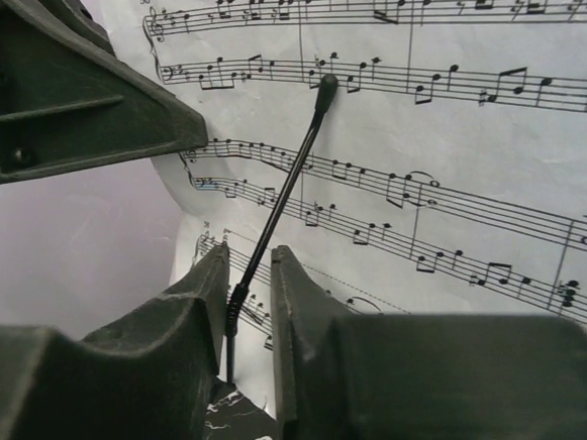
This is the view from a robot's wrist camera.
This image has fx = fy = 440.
Query: How much more forward travel do the fingers need to be level with the sheet near (468, 108)? Roughly is fine. Write numbers in words.
Result: one centimetre
